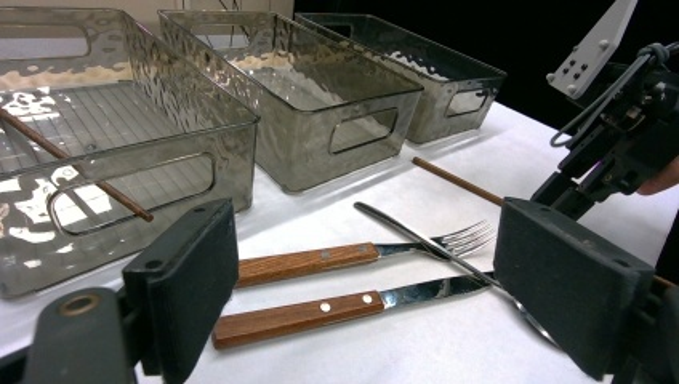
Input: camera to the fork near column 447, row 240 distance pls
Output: About 28.0 centimetres from the camera.
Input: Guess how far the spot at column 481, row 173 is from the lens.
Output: Close to 38.1 centimetres.
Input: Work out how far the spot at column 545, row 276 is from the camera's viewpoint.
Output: I'd say 8.3 centimetres.
